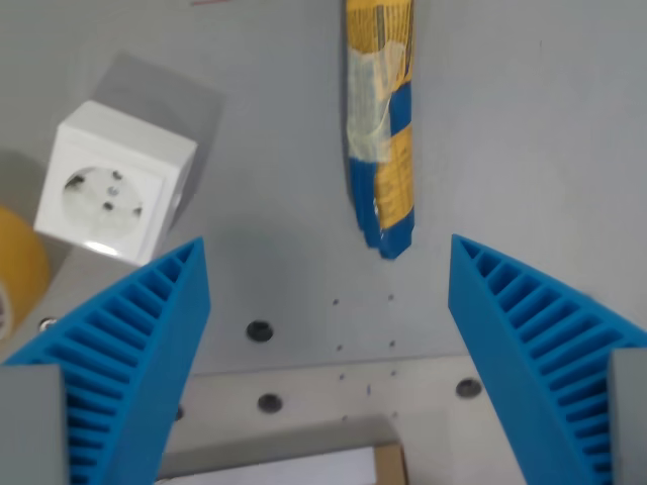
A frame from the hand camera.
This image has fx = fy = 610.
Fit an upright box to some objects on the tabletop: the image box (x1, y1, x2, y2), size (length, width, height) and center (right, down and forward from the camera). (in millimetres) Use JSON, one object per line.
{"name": "white power socket", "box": [34, 101, 197, 265], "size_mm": [65, 64, 50], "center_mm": [-111, -33, 337]}

